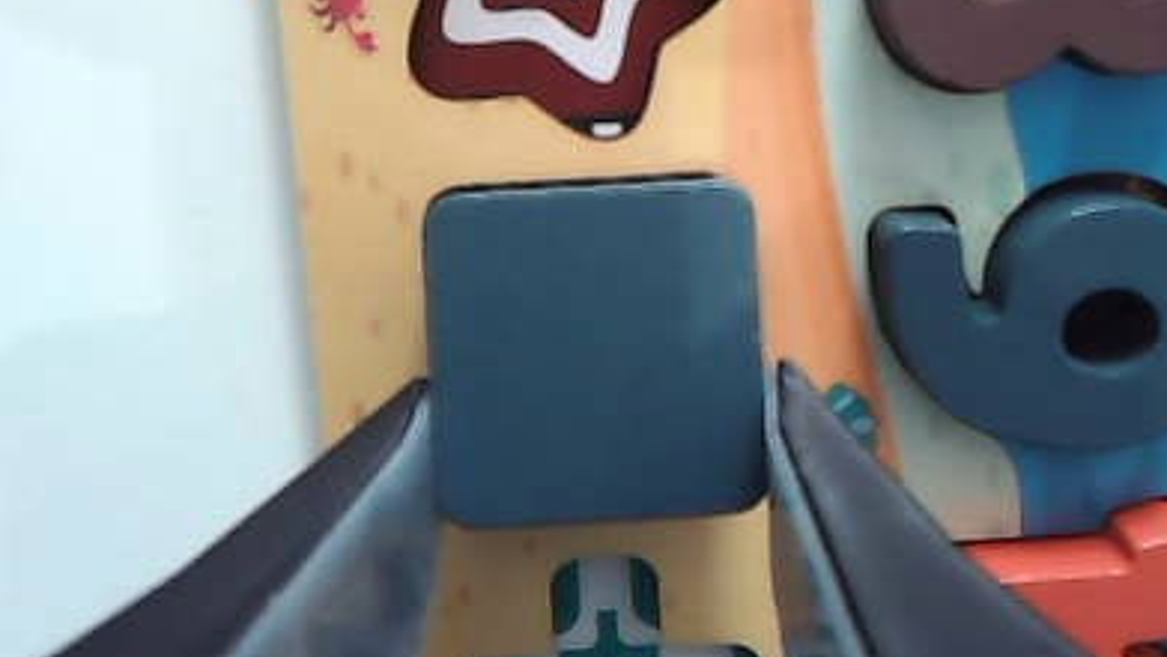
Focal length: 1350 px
Let's figure out how wide the dark navy cube @ x=595, y=303 is. Answer in cm. A rough figure will do.
To grasp the dark navy cube @ x=595, y=303, the gripper must open about 3 centimeters.
Give the depth of the dark navy cube @ x=595, y=303 relative to the camera. Answer in cm. A rough figure will do.
The z-distance from the camera to the dark navy cube @ x=595, y=303 is 12 centimeters.
